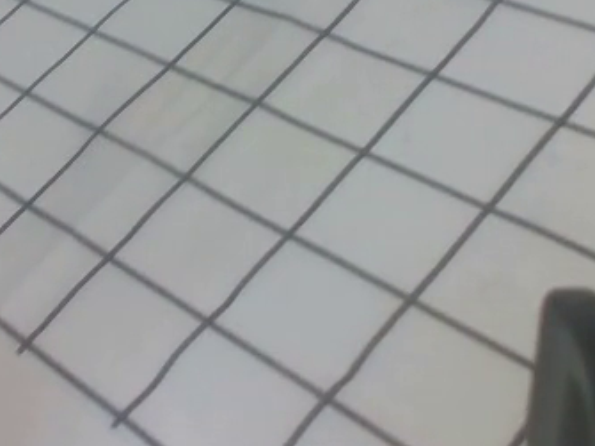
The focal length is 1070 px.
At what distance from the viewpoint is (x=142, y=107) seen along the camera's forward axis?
397 millimetres

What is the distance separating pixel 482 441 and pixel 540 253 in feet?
0.201

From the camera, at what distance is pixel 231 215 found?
1.159ft

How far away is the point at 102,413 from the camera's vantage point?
0.319m

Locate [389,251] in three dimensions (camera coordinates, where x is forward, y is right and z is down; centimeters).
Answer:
(33.0, 2.8, 0.9)

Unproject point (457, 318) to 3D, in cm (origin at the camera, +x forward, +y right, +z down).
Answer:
(31.0, 4.5, 2.7)

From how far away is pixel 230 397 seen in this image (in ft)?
1.022

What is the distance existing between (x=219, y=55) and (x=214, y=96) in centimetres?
2.1

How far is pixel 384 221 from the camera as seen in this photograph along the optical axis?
33.7cm

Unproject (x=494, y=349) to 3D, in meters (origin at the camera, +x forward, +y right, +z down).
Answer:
(0.303, 0.053, 0.034)

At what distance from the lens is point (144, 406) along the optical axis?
316 mm

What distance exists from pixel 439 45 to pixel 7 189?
164 mm

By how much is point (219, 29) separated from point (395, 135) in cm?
9.6

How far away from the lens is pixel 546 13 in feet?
1.236

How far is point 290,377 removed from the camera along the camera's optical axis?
12.26 inches

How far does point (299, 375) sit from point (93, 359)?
0.067 m

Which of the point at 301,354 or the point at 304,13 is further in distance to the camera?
the point at 304,13

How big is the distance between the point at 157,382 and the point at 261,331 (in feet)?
0.114

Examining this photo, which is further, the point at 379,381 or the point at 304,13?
the point at 304,13

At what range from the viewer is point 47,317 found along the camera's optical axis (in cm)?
34.6
